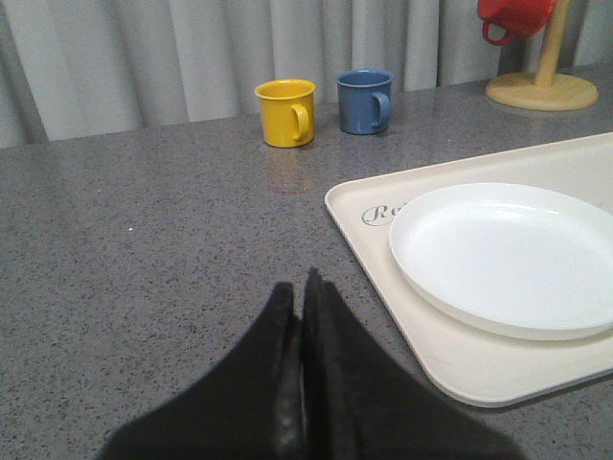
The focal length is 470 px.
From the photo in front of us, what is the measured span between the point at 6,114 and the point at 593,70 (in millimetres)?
913

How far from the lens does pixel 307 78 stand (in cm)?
72.5

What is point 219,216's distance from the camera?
467mm

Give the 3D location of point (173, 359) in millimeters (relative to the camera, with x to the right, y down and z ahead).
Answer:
(-88, 99, 311)

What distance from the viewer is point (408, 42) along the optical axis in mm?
743

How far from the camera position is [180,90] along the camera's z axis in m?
0.70

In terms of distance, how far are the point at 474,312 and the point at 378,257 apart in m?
0.10

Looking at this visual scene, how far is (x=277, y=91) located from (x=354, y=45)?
0.570ft

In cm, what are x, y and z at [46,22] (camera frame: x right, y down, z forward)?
(-33.4, -23.8, 60.6)

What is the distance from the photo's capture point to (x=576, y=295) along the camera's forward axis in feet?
1.09

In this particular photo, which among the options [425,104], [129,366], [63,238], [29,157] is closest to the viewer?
[129,366]

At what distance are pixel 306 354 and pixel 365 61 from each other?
675 millimetres

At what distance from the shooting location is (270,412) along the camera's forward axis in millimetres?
64

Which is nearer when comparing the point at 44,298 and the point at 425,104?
the point at 44,298

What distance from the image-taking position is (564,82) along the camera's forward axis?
712 millimetres

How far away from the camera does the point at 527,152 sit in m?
0.52

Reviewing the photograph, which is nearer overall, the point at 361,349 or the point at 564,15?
the point at 361,349

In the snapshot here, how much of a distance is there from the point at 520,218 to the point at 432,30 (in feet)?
1.38

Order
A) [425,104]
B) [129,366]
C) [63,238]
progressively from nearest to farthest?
[129,366] → [63,238] → [425,104]

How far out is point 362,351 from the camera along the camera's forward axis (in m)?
0.09

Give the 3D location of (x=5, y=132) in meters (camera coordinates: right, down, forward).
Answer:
(-0.421, -0.106, 0.660)

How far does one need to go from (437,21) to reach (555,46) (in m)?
0.17

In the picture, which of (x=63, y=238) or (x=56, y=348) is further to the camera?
(x=63, y=238)
